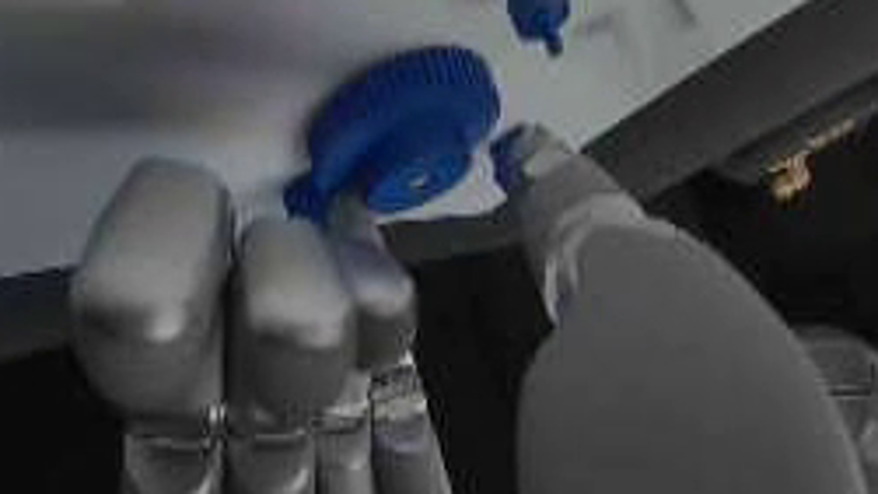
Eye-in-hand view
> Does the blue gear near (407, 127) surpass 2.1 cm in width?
Yes.
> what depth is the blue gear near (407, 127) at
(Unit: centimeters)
Approximately 12.6 cm.
